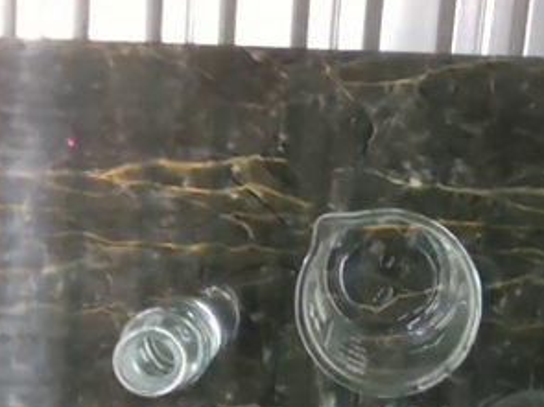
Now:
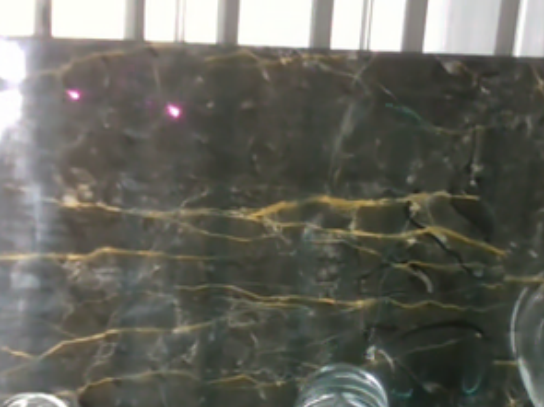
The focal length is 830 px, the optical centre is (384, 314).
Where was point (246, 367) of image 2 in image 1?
[103, 301]
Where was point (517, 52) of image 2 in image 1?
[308, 45]
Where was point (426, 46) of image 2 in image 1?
[237, 41]
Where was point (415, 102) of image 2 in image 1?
[230, 84]
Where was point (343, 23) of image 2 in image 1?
[171, 23]
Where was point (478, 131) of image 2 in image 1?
[282, 107]
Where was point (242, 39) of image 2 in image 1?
[92, 36]
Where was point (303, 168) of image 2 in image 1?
[143, 137]
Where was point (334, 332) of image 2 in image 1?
[175, 271]
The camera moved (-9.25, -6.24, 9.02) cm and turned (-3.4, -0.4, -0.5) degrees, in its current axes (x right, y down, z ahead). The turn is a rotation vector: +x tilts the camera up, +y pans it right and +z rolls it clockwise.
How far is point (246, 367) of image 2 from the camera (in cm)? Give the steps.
Match in image 1: (103, 301)
Lens distortion: small
With the camera's turn undone = (103, 301) rotated by (3.4, 0.4, 0.5) degrees = (109, 249)
Disparity in x = 109 - 246 = -137 px
Pixels from centre = 109 - 384 = -275 px
Depth = (focal length * move right - pixels from centre * move ahead) / disparity = (830 * (-9.25) - (-275) * 9.02) / (-137) = (-7677.5 - (-2480.5)) / (-137) = -5197 / (-137) = 37.9 cm
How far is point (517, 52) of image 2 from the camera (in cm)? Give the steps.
Match in image 1: (308, 45)
Lens distortion: small
With the camera's turn undone = (308, 45) rotated by (3.4, 0.4, 0.5) degrees = (315, -11)
Disparity in x = 315 - 517 = -202 px
Pixels from centre = 315 - 384 = -69 px
Depth = (focal length * move right - pixels from centre * move ahead) / disparity = (830 * (-9.25) - (-69) * 9.02) / (-202) = (-7677.5 - (-622.38)) / (-202) = -7055.12 / (-202) = 34.9 cm
